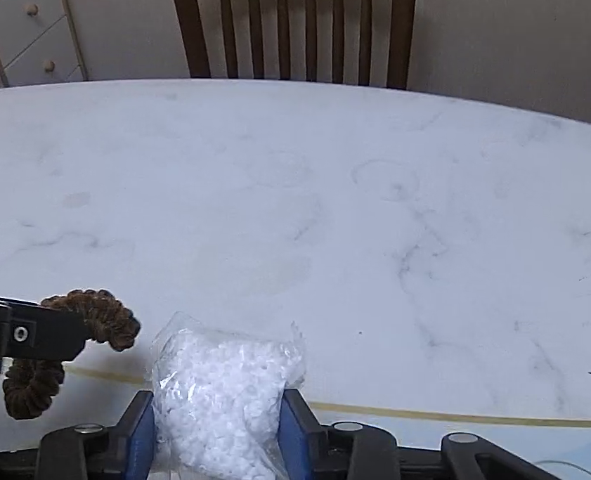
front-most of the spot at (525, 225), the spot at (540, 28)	the spot at (525, 225)
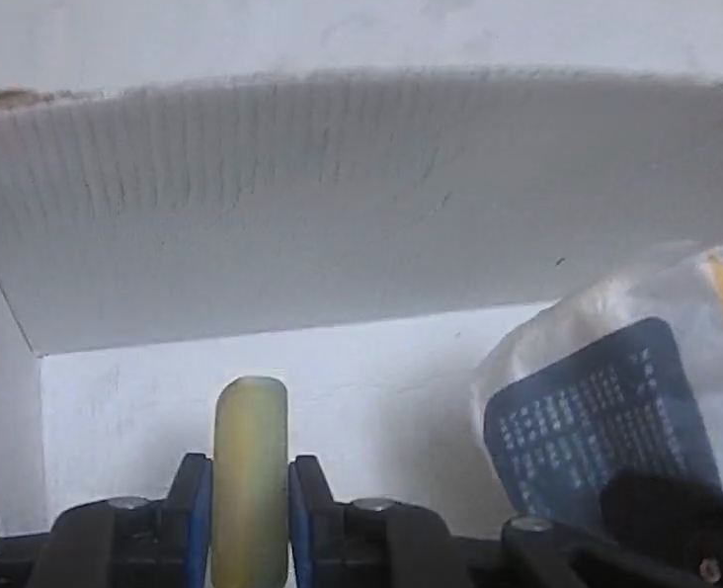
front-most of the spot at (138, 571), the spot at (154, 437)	the spot at (138, 571)
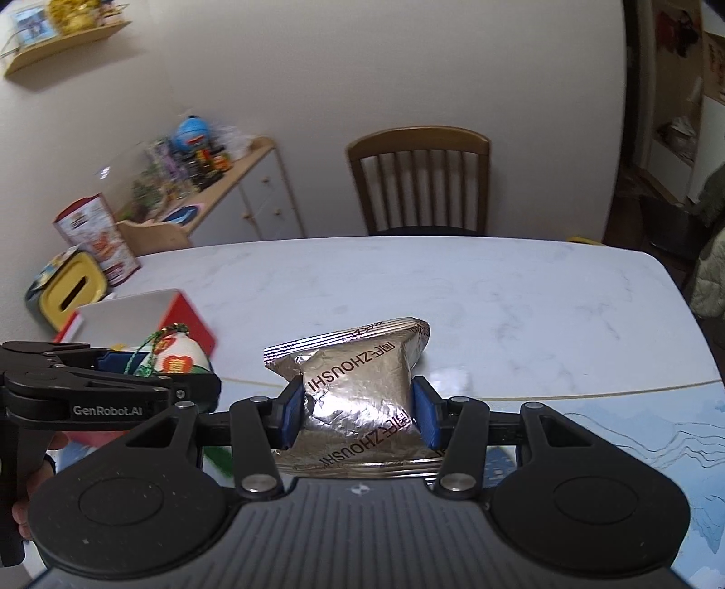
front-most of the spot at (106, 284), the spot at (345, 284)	the spot at (345, 284)
